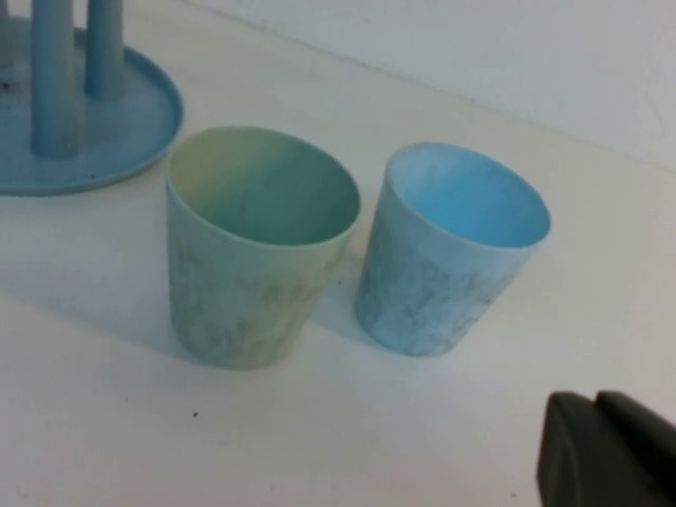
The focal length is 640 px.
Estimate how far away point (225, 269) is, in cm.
23.5
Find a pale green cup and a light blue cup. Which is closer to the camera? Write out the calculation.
Pale green cup: pixel (256, 243), depth ≈ 22.4 cm
Light blue cup: pixel (453, 248), depth ≈ 26.1 cm
Compare the depths: 22.4 < 26.1
Closer to the camera: pale green cup
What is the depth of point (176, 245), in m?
0.24
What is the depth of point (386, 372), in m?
0.32
